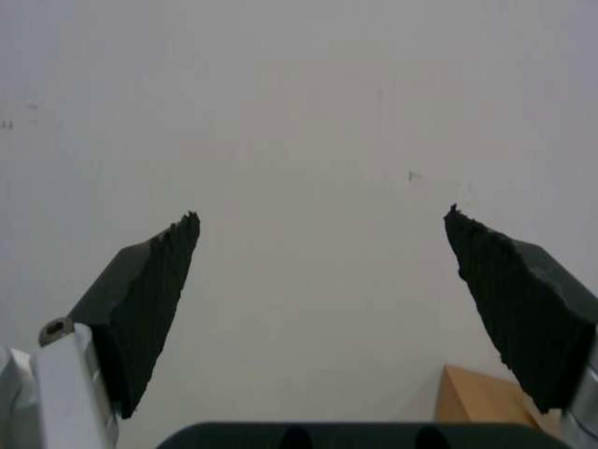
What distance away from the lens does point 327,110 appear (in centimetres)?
55.9

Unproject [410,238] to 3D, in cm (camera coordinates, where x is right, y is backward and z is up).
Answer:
(20.3, -55.2, -1.8)

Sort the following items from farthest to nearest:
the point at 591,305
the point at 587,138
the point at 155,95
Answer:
the point at 155,95 > the point at 587,138 > the point at 591,305

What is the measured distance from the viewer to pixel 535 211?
1.673 feet

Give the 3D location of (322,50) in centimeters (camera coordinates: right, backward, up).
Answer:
(4.4, -55.0, 23.9)

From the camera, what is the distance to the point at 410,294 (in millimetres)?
562

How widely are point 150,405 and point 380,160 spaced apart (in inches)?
25.54

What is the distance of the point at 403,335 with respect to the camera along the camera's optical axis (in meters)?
0.573

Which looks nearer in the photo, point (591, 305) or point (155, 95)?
point (591, 305)

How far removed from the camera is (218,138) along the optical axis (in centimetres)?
60.3

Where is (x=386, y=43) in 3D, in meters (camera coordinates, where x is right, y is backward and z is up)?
(0.154, -0.529, 0.238)

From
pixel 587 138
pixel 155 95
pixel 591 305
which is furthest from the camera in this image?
pixel 155 95

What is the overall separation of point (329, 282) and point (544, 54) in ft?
1.494

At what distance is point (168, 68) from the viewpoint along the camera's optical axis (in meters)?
0.609

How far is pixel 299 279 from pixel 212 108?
0.307 m

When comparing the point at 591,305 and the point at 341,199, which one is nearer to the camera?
the point at 591,305

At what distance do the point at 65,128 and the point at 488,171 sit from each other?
33.67 inches

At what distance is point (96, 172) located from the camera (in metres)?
0.660

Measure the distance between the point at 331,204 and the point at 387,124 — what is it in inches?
5.77

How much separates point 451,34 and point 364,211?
0.872ft

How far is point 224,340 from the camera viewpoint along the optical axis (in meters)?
0.643

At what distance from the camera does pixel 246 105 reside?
58.6 cm

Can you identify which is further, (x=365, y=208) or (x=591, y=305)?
(x=365, y=208)
